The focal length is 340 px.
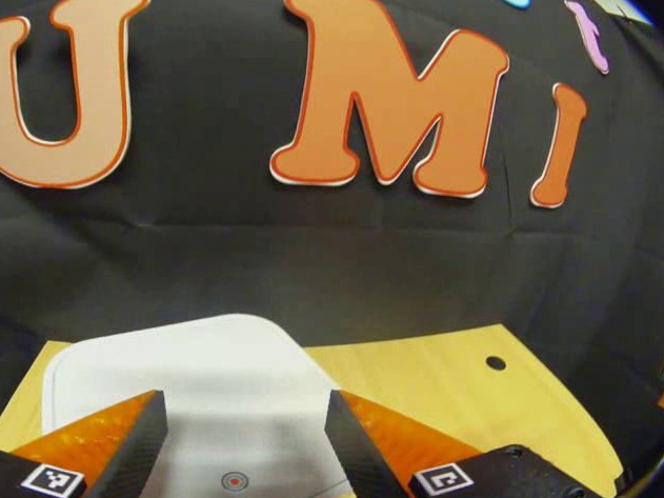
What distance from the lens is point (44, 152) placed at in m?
0.301

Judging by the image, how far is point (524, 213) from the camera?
635 mm

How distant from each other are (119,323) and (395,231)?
526mm

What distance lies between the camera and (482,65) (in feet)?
1.398

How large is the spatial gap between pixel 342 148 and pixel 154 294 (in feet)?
1.290

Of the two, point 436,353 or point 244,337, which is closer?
point 244,337

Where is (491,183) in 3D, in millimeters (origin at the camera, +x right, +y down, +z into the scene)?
(300, -133, 560)

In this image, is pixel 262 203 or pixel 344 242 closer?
pixel 262 203

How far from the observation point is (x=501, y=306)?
0.820 meters

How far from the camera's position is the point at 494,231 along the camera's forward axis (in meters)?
0.633

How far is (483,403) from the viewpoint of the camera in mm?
596

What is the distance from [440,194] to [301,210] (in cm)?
23.2

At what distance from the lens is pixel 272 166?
416 mm

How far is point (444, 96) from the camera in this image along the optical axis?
17.19 inches

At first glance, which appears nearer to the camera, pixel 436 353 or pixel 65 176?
pixel 65 176

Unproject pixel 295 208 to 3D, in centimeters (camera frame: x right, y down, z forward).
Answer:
(-5.0, -6.4, 47.0)

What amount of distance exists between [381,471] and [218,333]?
0.235 meters

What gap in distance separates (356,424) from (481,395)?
0.661 meters

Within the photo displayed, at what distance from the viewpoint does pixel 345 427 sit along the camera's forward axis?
0.122 meters

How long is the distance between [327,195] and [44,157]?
398 mm

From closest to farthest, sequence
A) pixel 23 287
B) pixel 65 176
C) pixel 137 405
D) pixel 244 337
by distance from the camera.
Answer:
pixel 137 405 < pixel 244 337 < pixel 65 176 < pixel 23 287

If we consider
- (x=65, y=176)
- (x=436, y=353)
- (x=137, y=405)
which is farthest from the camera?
(x=436, y=353)

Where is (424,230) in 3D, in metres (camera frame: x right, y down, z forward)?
(0.162, -0.037, 0.569)
